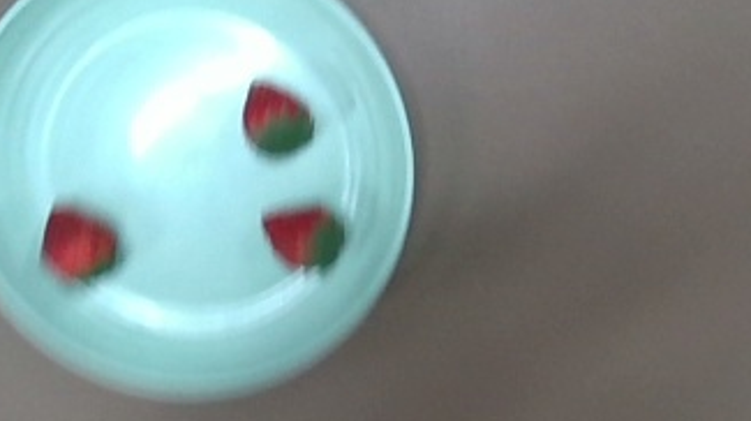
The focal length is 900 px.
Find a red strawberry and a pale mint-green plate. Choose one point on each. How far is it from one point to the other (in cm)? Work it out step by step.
Red strawberry: pixel (306, 237), depth ≈ 39.4 cm
Pale mint-green plate: pixel (105, 91), depth ≈ 39.8 cm
Gap in the image plane ≈ 11.1 cm
Depth gap = 39.8 - 39.4 = 0.4 cm
Distance = sqrt(gap in the image plane^2 + depth gap^2) = sqrt(11.1^2 + 0.4^2) = 11.1 cm
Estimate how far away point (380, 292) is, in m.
0.424
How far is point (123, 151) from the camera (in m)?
0.403
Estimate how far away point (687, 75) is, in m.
0.414
